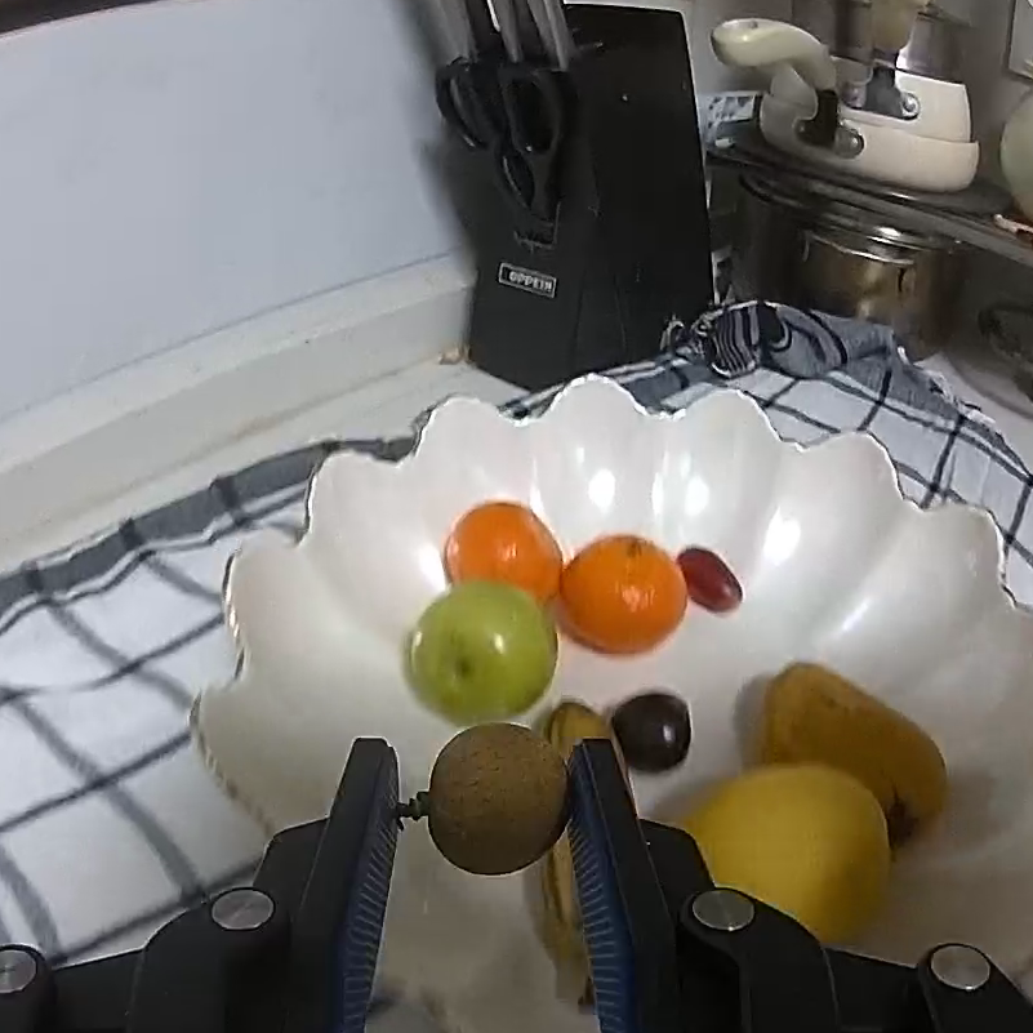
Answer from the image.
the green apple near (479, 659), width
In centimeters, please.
5
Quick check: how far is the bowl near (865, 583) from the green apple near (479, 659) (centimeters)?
17
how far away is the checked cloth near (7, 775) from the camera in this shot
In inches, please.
10
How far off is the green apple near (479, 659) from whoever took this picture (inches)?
10
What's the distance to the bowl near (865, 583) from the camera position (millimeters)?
301
